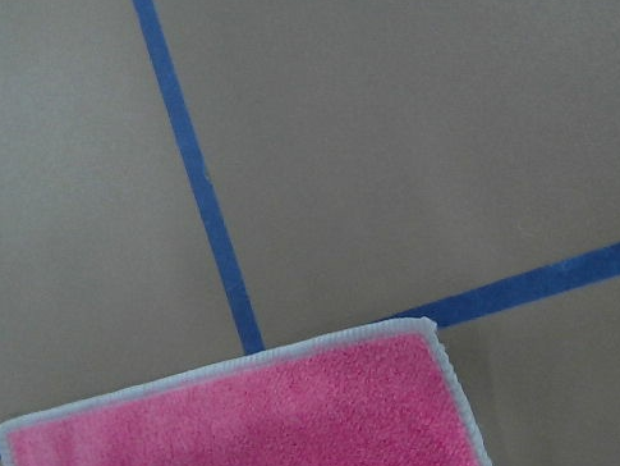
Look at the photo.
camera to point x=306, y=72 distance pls 9.2 in
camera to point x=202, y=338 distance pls 10.1 in
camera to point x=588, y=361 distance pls 7.4 in
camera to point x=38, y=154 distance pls 11.7 in
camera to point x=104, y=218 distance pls 11.0 in
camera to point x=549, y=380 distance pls 7.7 in
